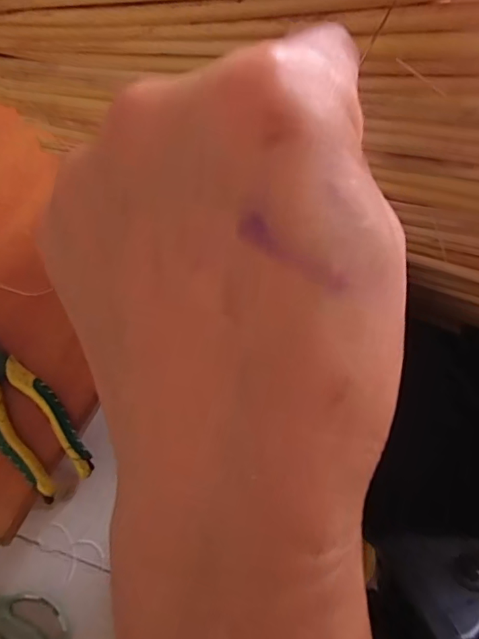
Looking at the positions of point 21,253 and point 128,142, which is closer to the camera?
point 128,142

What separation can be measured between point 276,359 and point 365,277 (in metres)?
0.022

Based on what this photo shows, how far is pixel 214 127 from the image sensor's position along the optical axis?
0.080m

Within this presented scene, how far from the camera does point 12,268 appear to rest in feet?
1.517

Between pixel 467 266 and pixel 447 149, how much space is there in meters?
0.104

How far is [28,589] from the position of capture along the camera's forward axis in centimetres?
59.6

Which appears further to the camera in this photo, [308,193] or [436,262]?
[436,262]

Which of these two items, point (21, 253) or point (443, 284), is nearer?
point (443, 284)

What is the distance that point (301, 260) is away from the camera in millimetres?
80

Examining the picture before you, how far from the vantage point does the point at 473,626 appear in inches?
4.82

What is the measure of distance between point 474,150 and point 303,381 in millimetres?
163

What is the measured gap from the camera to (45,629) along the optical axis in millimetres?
582

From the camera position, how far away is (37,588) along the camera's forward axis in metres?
0.598

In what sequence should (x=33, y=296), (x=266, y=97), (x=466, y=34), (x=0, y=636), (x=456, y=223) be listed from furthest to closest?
1. (x=0, y=636)
2. (x=33, y=296)
3. (x=456, y=223)
4. (x=466, y=34)
5. (x=266, y=97)

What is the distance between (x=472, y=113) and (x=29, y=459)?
381mm

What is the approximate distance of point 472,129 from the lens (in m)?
0.185

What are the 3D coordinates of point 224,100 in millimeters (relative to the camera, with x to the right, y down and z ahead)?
(-3, -37, 80)

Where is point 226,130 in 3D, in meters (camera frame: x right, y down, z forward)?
(-0.002, -0.032, 0.079)

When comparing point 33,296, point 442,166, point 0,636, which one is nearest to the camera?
point 442,166

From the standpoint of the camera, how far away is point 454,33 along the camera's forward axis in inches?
5.91

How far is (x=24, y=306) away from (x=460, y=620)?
424mm

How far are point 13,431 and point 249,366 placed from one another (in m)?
0.379

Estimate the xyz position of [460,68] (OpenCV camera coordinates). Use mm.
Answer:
(75, -85, 159)
